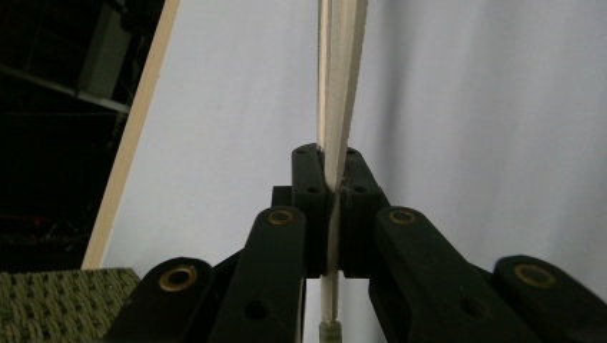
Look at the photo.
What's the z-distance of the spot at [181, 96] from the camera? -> I'd say 13.5 inches.
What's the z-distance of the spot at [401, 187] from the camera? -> I'd say 7.1 inches.
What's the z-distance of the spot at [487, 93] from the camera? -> I'd say 6.4 inches.
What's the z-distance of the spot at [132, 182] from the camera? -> I'd say 14.8 inches.
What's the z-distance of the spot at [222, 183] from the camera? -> I'd say 10.9 inches.
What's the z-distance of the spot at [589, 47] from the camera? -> I'd say 5.6 inches.
